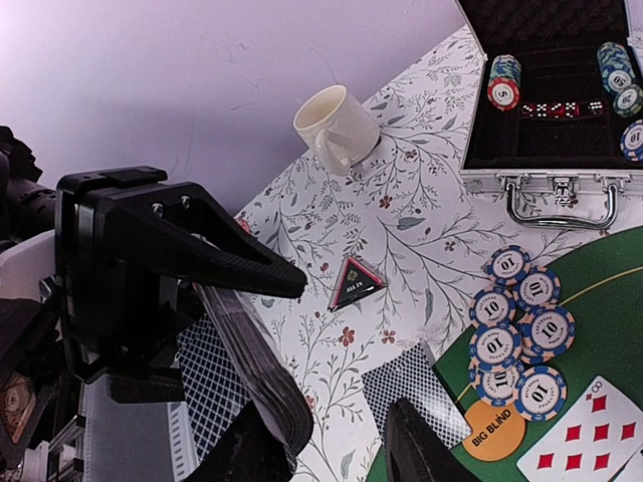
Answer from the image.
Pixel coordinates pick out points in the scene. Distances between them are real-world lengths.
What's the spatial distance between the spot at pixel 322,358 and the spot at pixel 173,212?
24.6cm
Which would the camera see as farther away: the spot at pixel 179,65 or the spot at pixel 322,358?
the spot at pixel 179,65
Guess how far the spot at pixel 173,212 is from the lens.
13.2cm
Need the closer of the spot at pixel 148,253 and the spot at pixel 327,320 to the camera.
the spot at pixel 148,253
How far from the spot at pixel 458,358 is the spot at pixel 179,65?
56.8cm
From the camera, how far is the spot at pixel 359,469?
24.2cm
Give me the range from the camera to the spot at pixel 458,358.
24.7cm
